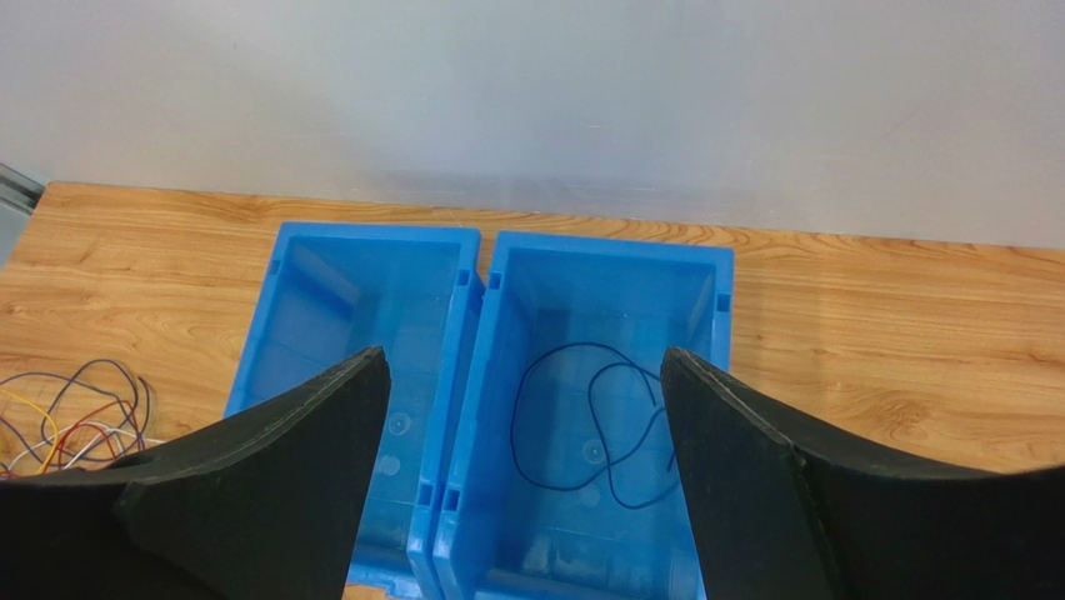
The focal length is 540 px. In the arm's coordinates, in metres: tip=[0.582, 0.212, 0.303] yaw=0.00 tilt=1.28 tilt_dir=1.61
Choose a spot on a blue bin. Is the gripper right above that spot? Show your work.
Blue bin: pixel (368, 286)
Spot straight below the gripper: (586, 463)
Gap right in the picture ≈ -0.179 m
Gap up in the picture ≈ 0.147 m
Picture right, in the arm's axes = (cos(yaw), sin(yaw)) = (cos(0.00), sin(0.00)) = (1.000, 0.000)
Picture up, in the arm's axes = (-sin(yaw), cos(yaw)) = (0.000, 1.000)
Move = gap right · picture right + gap up · picture up = -0.179 · (1.000, 0.000) + 0.147 · (0.000, 1.000) = (-0.179, 0.147) m
Goal = tip + move = (0.582, 0.212) + (-0.179, 0.147) = (0.403, 0.359) m
Length of the move = √((-0.179)² + 0.147²) = 0.232 m
Lined up (within 0.02 m)? 0.232 ≥ 0.02, so no
